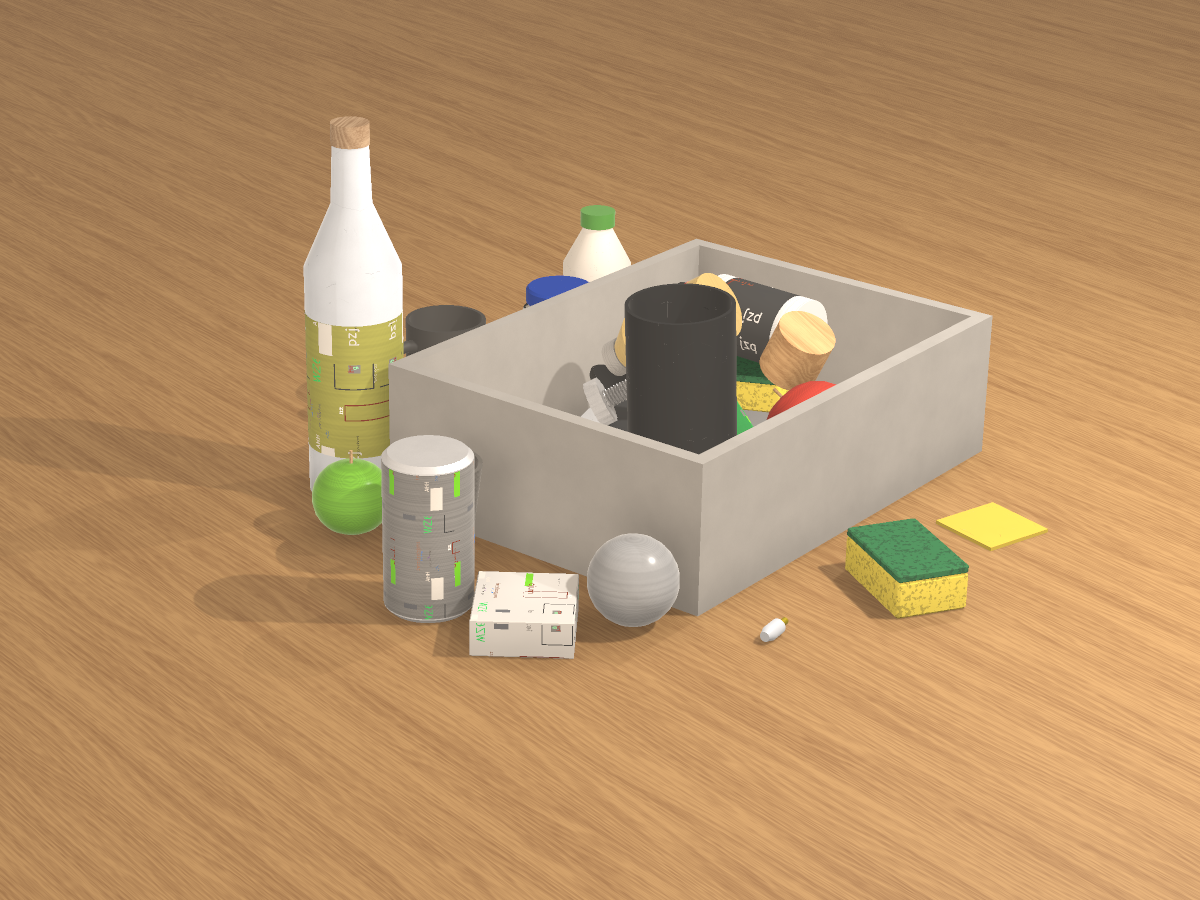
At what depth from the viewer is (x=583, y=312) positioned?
2198mm

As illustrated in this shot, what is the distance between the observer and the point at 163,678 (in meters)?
1.812

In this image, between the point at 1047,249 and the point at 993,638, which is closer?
the point at 993,638

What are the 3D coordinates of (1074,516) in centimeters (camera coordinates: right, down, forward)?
(37.4, 5.2, 208.4)

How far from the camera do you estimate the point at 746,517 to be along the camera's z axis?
1.930m

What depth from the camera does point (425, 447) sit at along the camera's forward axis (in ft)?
6.167

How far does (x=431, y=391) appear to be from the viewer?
2.014 m

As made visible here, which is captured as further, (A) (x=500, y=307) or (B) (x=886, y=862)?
(A) (x=500, y=307)

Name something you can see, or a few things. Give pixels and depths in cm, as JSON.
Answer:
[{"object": "sponge", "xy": [906, 568], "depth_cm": 191.0}, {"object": "bottle", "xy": [350, 312], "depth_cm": 201.8}]

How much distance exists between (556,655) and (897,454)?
38.5cm

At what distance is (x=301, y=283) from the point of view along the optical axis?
8.389ft

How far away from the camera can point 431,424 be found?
2.025m

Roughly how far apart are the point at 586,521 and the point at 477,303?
23.69 inches

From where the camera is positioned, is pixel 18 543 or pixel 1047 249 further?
pixel 1047 249

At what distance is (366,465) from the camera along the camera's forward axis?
6.614ft

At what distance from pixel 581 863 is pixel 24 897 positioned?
1.088 feet

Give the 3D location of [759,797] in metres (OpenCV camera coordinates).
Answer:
(0.101, 0.221, 1.678)

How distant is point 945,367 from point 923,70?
1288 millimetres
